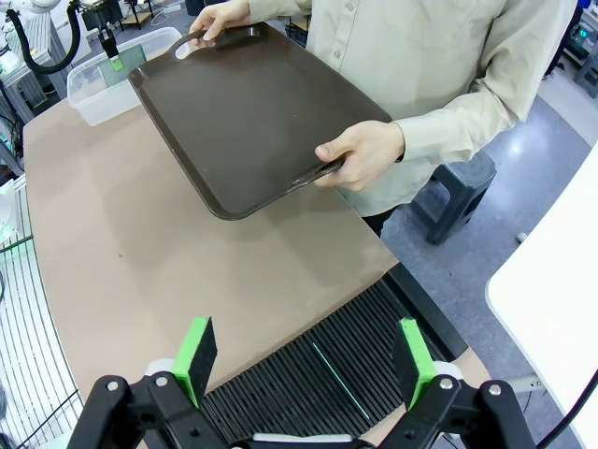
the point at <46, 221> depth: 588 millimeters
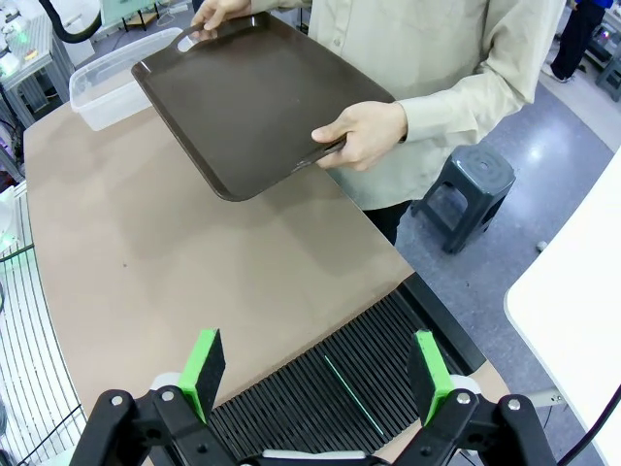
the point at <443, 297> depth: 1430 millimeters
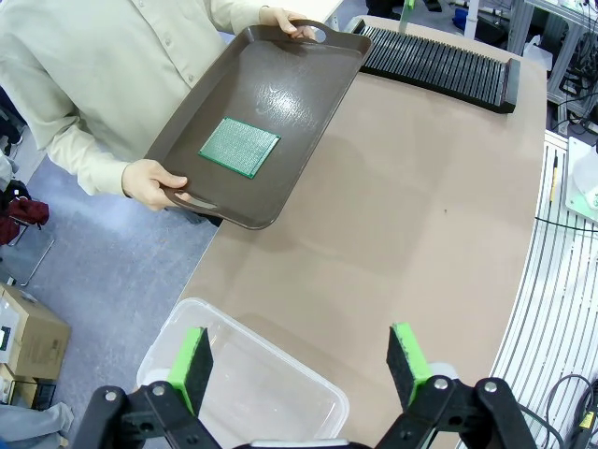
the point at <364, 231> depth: 624 millimeters
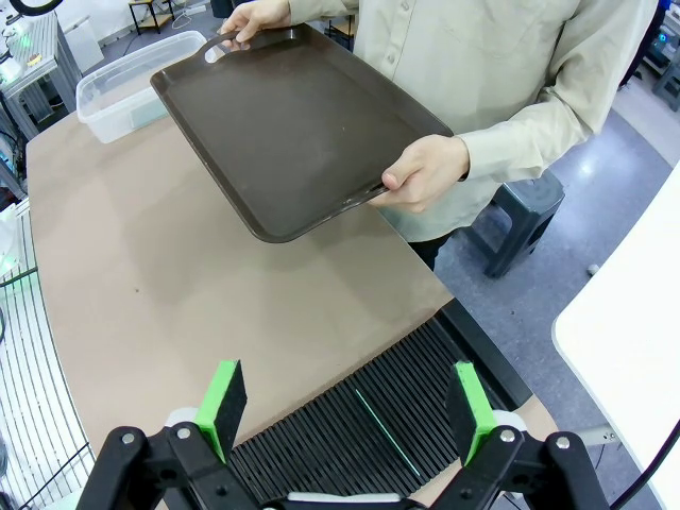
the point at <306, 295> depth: 565 millimeters
